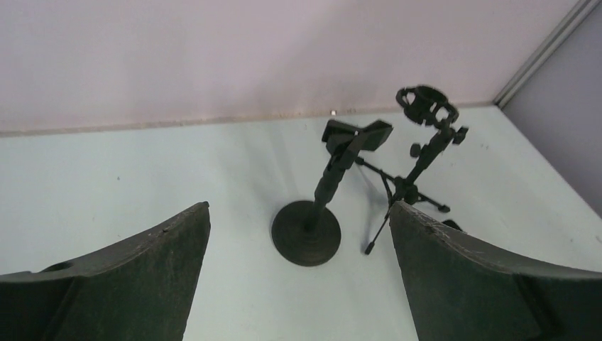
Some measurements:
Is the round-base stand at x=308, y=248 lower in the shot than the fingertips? Yes.
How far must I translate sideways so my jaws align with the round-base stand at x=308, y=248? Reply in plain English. I'd say 0.4 inches to the right.
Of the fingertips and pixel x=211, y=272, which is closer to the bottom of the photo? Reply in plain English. Pixel x=211, y=272 is nearer the bottom of the photo than the fingertips.
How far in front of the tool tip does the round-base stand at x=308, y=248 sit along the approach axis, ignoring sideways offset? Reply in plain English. Around 5.0 inches to go.
